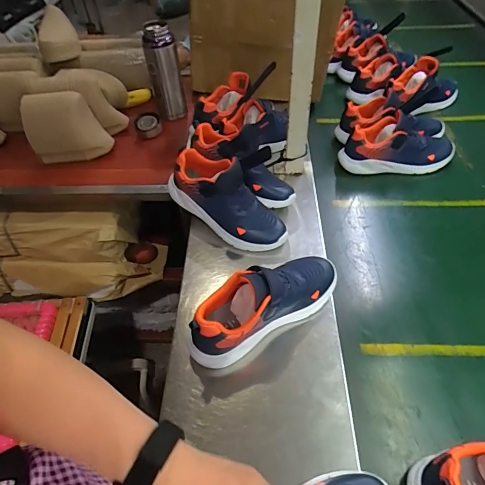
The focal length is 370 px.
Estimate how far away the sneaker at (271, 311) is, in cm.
57.2
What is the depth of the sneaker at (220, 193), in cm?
70.1
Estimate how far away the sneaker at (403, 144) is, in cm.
88.1
